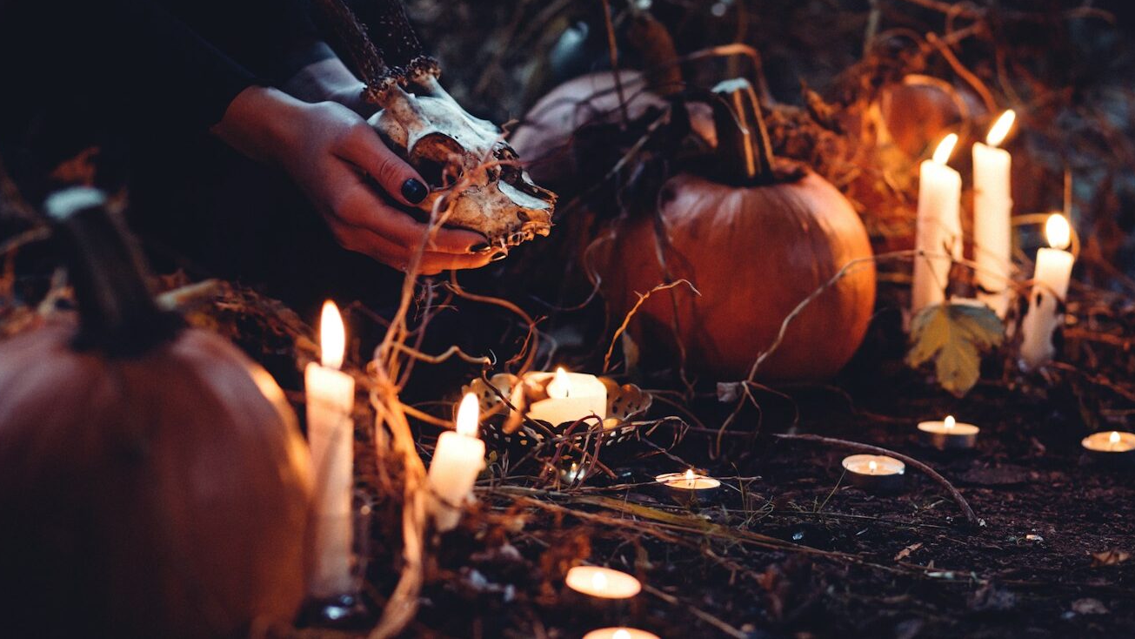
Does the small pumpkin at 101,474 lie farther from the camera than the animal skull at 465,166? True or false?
False
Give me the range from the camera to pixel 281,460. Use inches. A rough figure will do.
25 in
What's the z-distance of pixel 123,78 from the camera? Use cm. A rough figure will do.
89 cm
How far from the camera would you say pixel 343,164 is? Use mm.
883 mm
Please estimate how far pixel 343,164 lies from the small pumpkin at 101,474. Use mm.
329 mm
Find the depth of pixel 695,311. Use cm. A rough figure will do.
112 cm
